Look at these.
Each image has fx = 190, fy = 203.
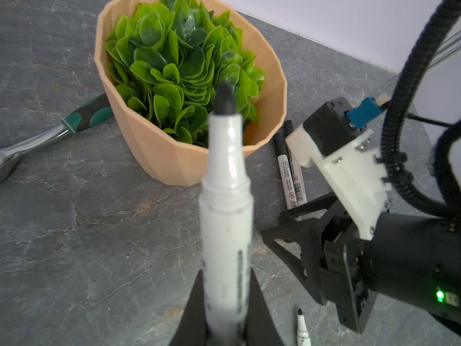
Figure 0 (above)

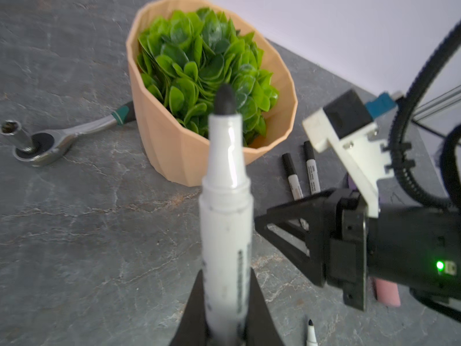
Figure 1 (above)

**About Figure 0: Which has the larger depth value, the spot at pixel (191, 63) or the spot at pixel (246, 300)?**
the spot at pixel (191, 63)

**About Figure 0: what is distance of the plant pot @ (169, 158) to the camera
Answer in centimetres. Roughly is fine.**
approximately 13 cm

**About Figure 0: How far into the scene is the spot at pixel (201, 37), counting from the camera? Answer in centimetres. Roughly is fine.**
approximately 13 cm

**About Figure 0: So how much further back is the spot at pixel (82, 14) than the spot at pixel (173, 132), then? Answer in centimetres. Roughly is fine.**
approximately 11 cm

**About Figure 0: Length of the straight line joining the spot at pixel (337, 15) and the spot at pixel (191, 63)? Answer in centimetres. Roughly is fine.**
approximately 47 cm

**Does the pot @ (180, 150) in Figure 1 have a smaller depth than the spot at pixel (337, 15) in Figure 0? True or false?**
true

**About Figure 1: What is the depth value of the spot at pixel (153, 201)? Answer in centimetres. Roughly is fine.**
approximately 21 cm

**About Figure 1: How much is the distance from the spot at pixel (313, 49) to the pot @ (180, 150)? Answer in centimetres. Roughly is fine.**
approximately 47 cm

